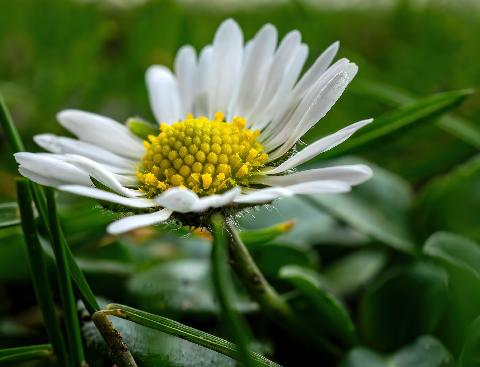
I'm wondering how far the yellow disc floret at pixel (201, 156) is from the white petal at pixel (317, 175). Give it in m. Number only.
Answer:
0.009
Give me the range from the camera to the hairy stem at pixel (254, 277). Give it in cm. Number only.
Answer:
3.7
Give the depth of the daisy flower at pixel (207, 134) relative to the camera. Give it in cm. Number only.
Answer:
4.0
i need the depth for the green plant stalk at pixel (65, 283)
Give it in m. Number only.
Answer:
0.034
